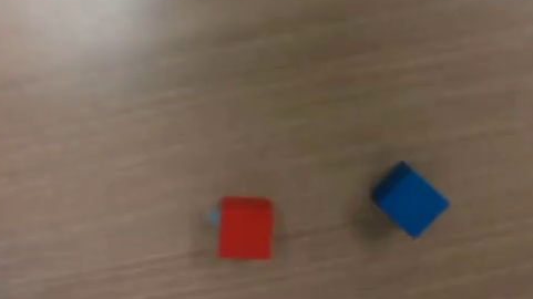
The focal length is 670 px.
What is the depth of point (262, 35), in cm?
35.4
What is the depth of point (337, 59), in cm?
35.5
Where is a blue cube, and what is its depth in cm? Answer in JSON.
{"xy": [413, 204], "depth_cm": 33.5}
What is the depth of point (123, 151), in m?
0.358
